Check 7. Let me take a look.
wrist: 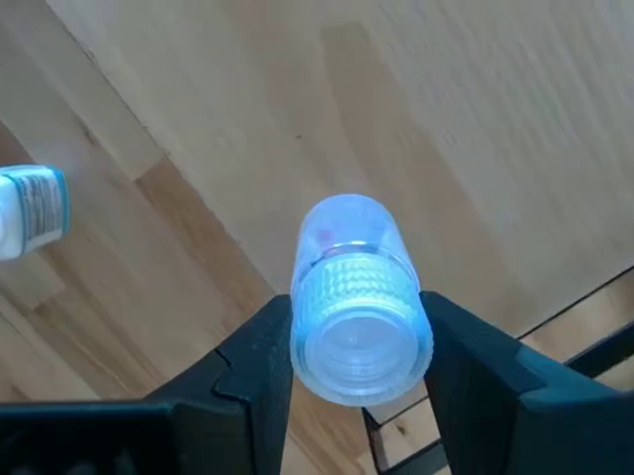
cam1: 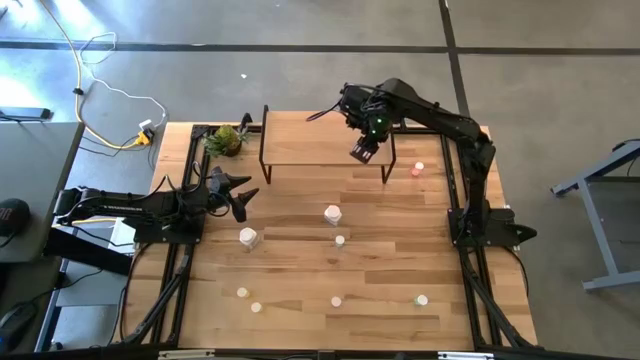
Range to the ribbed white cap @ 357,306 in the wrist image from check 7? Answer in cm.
8.5 cm.

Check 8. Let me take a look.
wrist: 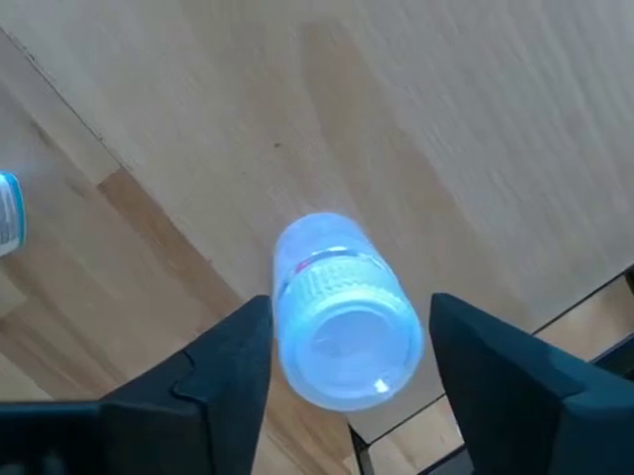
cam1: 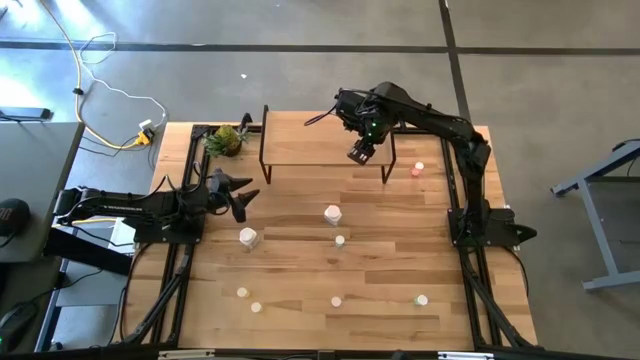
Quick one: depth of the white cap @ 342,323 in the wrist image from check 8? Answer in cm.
8.7 cm.

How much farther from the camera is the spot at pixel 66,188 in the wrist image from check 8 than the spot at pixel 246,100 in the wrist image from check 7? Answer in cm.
12.6 cm.

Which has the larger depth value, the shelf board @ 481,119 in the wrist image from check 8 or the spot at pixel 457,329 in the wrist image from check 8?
The shelf board @ 481,119 in the wrist image from check 8.

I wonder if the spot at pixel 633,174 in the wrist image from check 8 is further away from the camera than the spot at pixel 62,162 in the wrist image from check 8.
No.

